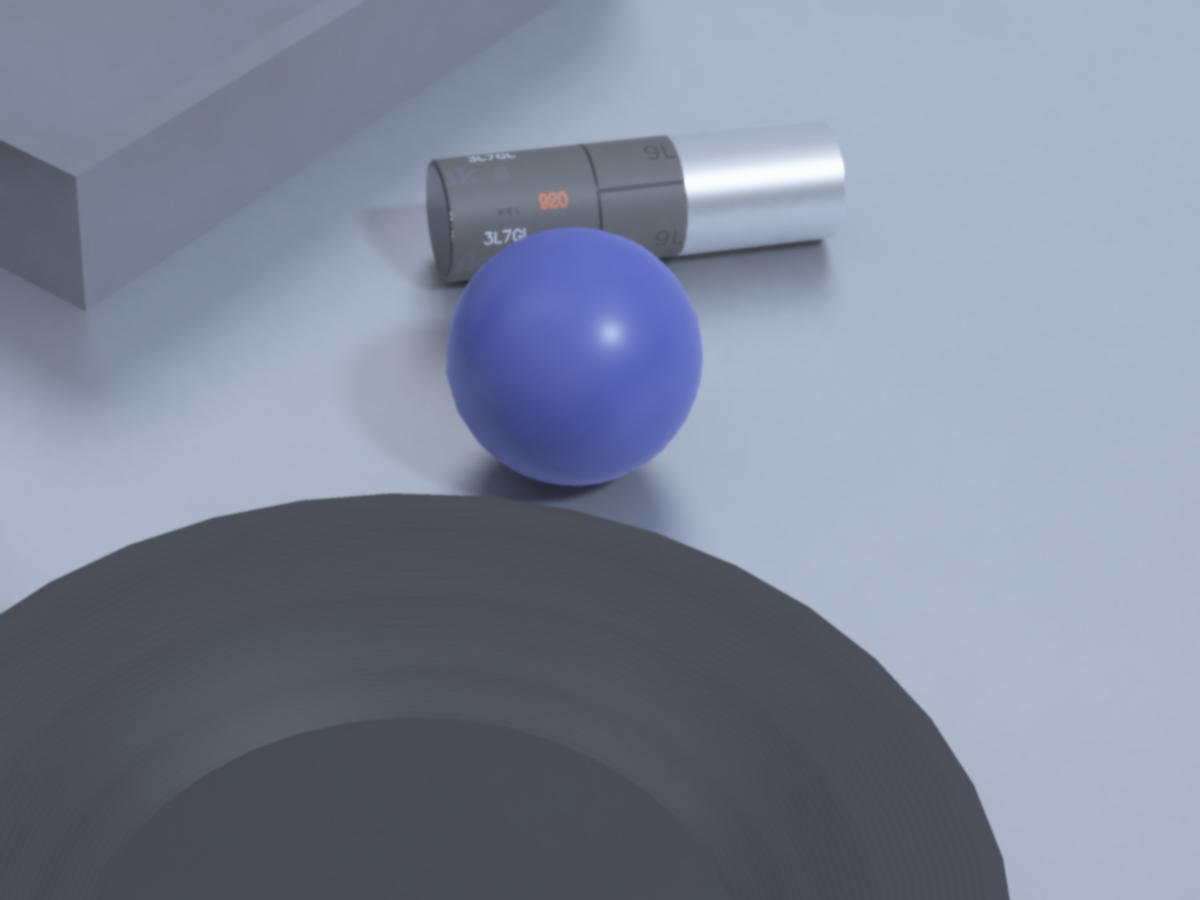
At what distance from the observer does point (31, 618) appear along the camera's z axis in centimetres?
38.8

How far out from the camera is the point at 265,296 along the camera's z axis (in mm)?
477

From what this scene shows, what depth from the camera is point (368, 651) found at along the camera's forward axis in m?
0.399

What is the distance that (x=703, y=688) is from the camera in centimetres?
39.3

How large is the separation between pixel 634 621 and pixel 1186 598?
0.090 metres

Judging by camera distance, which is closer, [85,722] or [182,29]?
[85,722]

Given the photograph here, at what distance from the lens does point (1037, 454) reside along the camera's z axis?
1.495ft

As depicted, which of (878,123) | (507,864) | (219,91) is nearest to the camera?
(507,864)

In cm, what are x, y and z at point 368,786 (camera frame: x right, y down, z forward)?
(-3.2, 4.6, 38.5)

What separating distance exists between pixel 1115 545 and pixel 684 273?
94 millimetres

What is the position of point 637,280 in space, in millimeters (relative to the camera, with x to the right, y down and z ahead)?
(6, -25, 423)

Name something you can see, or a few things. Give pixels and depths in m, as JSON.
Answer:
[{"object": "ball", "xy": [574, 356], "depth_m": 0.416}]

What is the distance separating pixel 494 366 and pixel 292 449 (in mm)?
44

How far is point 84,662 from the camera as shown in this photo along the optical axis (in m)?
0.387

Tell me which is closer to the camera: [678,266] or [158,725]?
[158,725]

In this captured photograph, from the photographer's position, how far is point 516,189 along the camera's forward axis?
1.549 ft

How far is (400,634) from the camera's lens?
40.0cm

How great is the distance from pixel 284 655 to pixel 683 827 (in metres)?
0.062
